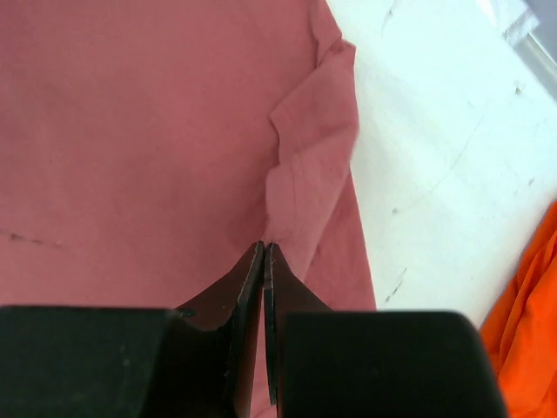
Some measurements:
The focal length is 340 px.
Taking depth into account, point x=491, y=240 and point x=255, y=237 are 21 centimeters apart.
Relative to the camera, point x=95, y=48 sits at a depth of 25 centimeters.
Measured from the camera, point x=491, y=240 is 30 centimeters away.
